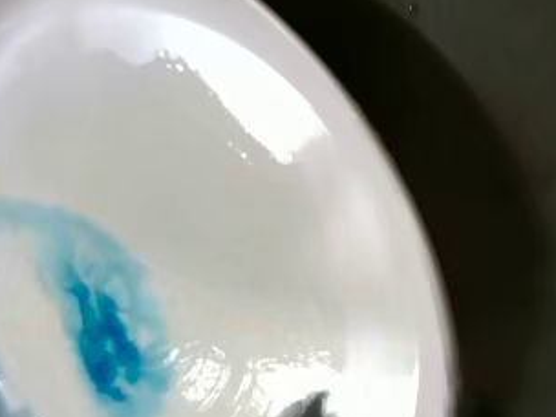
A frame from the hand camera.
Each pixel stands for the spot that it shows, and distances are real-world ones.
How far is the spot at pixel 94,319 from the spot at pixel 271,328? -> 0.056 m
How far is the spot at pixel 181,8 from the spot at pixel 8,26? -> 0.052 m
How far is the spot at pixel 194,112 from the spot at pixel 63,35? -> 0.040 m
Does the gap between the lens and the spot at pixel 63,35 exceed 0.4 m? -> No
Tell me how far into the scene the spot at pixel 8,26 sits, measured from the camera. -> 0.159 m
